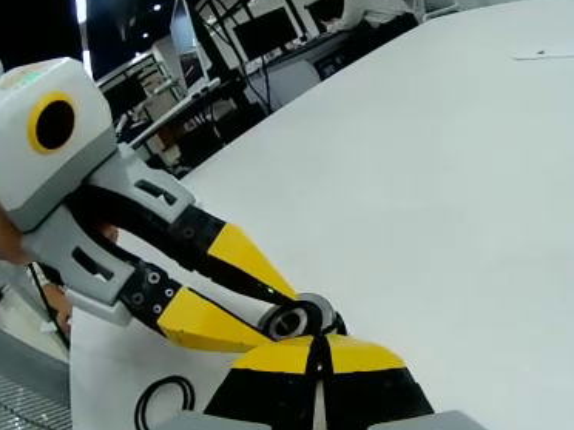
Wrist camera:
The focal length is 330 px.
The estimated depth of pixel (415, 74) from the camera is 42 cm.
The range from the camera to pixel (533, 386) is 8 cm.
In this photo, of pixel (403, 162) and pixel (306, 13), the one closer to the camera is pixel (403, 162).
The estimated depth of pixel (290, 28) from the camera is 245 cm.
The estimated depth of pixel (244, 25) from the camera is 225 cm.
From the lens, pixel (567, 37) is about 27 cm away.
